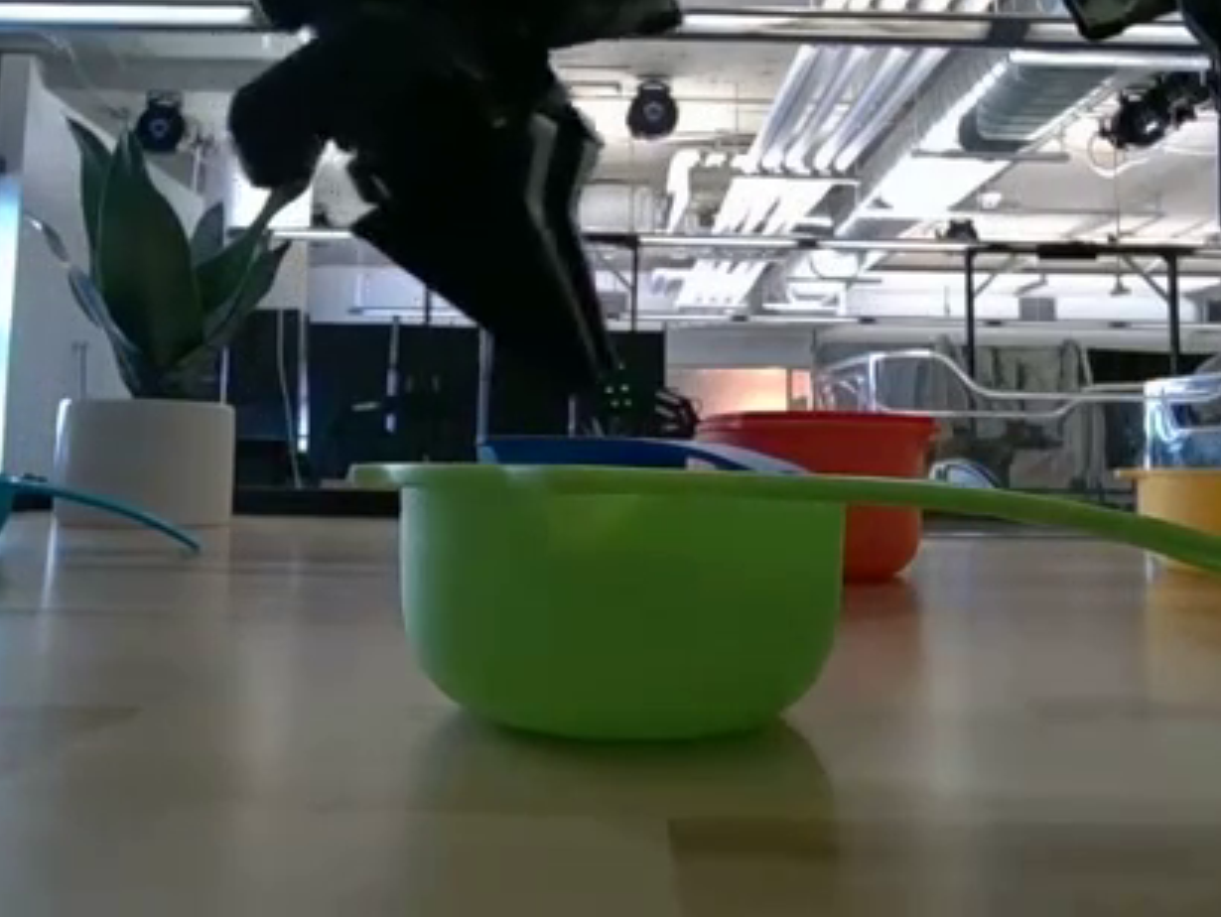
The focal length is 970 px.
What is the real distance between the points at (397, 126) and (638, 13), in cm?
8.6
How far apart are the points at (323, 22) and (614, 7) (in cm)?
9.6
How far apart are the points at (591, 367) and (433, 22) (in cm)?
12.8
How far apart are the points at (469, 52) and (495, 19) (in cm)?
4.7
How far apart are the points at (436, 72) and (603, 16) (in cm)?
9.3
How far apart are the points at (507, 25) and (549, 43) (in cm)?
3.3
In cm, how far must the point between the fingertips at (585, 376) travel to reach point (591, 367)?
1.2
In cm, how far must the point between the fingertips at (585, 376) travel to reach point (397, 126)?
9.7
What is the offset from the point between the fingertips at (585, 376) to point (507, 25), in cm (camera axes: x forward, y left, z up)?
-2.7, 2.2, 10.0
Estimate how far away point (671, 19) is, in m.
0.29
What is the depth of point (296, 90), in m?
0.21
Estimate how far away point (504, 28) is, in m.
0.28
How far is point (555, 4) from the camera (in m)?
0.26
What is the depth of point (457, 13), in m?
0.27
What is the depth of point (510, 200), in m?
0.27
